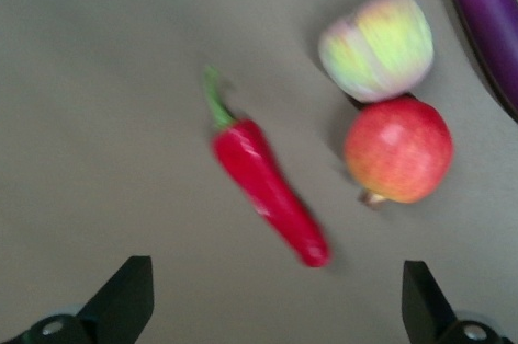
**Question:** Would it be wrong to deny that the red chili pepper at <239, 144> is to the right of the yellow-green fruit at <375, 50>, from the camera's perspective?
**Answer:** no

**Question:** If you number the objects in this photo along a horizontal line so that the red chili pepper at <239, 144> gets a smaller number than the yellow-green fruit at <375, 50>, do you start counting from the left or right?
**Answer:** left

